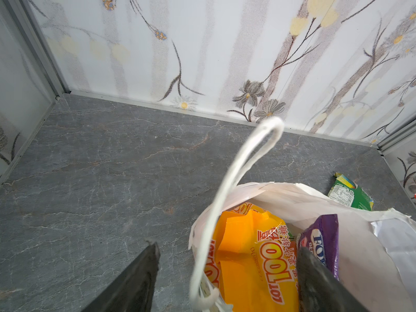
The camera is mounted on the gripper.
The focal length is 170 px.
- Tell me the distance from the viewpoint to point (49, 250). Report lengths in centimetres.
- 30.9 cm.
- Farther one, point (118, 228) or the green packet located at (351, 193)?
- The green packet located at (351, 193).
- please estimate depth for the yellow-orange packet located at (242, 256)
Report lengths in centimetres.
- 19.6 cm.
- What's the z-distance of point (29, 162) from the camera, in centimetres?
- 37.4 cm.
